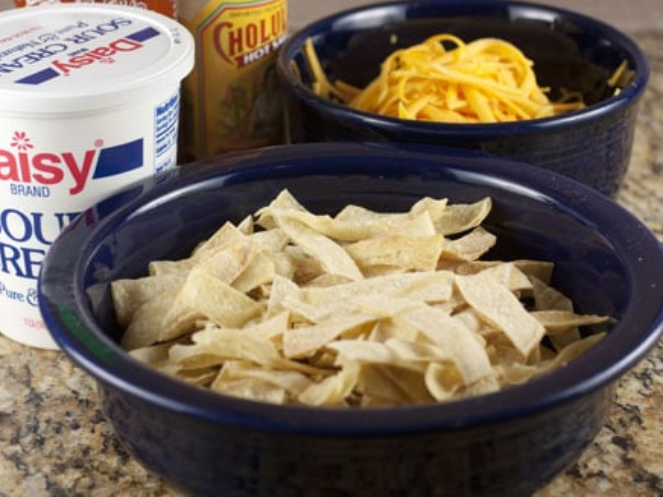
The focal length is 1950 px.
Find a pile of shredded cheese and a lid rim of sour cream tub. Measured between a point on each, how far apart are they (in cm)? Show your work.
Pile of shredded cheese: pixel (449, 82), depth ~ 94.5 cm
Lid rim of sour cream tub: pixel (63, 58), depth ~ 84.0 cm
Difference across the image ~ 17.4 cm
Depth difference = 94.5 - 84.0 = 10.5 cm
Straight-line distance = sqrt(difference across the image**2 + depth difference**2) = sqrt(17.4**2 + 10.5**2) = 20.3 cm
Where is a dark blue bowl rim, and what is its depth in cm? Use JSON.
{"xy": [367, 421], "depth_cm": 67.8}
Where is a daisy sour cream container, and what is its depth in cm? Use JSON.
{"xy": [53, 128], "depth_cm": 81.0}
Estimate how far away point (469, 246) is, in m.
0.828
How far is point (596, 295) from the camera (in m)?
0.797
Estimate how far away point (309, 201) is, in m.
0.862
